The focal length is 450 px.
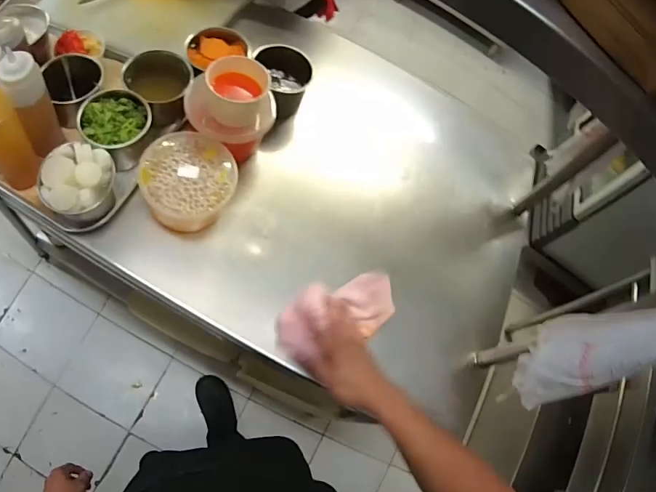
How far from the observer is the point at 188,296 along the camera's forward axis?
0.66m

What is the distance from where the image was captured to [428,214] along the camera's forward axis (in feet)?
2.69

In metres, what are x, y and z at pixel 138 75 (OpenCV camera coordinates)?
(-0.307, -0.292, 0.664)

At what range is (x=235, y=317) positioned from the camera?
0.67 m

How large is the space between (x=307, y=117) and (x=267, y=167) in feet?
0.48

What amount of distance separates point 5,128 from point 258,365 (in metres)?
0.85

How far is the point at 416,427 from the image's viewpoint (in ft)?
1.68

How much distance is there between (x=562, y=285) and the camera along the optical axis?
177.0 centimetres

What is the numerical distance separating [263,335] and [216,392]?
31.03 inches

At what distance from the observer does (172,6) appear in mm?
785

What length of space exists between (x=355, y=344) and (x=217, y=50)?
21.54 inches

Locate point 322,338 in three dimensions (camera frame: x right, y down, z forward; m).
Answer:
(-0.005, 0.135, 0.652)

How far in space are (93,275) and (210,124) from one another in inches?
37.09

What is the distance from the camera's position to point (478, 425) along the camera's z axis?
1.48 metres

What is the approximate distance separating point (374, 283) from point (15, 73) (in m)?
0.62

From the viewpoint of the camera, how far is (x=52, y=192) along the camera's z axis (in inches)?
21.07

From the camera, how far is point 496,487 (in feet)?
1.35

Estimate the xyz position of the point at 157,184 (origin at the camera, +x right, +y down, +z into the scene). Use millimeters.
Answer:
(-242, -90, 602)
